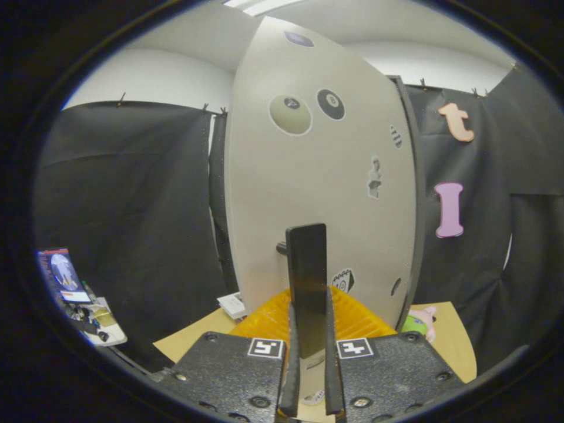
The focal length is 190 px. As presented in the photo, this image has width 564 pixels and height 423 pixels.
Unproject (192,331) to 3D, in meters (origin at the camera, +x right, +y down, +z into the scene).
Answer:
(-0.413, 0.579, 0.576)

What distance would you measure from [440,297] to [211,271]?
4.642ft

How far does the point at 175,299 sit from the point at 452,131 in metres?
1.878

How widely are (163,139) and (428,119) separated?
4.874ft

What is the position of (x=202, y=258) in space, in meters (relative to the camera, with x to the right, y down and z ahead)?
(-0.510, 0.329, 1.084)

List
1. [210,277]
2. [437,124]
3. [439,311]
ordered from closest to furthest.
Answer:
[439,311] < [437,124] < [210,277]

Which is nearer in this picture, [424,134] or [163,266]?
[424,134]

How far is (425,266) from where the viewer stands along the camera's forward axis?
2.392 feet

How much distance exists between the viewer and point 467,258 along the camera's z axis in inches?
23.12

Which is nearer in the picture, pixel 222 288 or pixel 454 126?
pixel 454 126

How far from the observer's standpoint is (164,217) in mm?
920

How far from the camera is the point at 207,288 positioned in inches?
42.12

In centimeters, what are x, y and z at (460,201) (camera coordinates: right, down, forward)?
(86.1, -6.3, 60.7)

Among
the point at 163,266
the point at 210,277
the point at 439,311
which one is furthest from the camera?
the point at 210,277

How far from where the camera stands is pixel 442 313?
0.457m

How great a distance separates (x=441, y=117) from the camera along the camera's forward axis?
585mm

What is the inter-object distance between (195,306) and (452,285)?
1.547m

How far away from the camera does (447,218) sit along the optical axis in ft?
2.150

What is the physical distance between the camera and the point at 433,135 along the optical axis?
638 mm

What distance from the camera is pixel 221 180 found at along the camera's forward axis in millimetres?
1112

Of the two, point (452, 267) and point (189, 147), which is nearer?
point (452, 267)

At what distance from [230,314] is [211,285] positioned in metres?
0.526

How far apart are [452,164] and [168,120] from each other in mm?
1623
